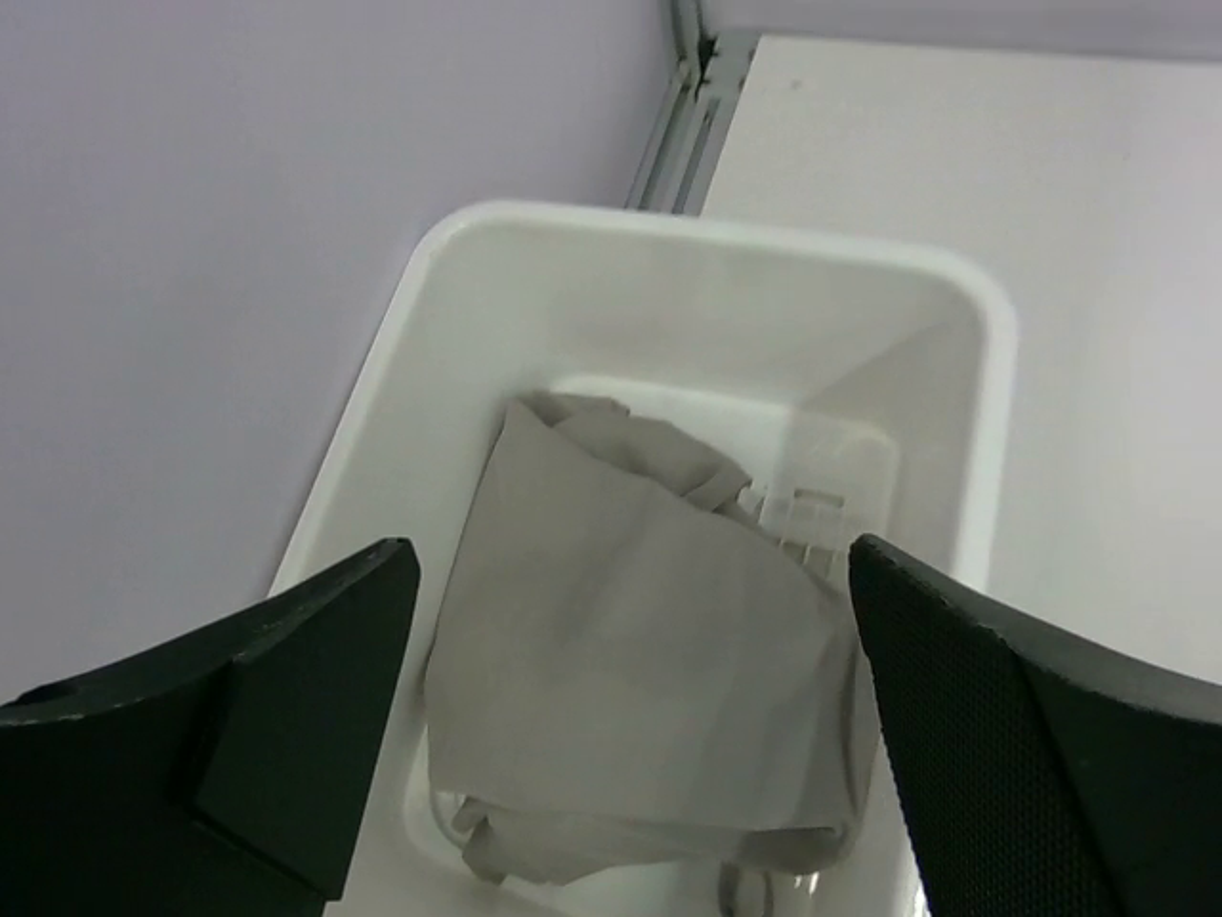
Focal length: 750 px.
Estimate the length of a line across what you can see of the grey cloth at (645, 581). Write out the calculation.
Physical span ≈ 22.5 cm
Edges: (639, 418), (657, 859)
Span in the image = √((657 - 639)² + (859 - 418)²) = 441 px
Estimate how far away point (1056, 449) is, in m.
0.435
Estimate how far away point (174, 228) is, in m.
0.248
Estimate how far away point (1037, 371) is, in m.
0.453
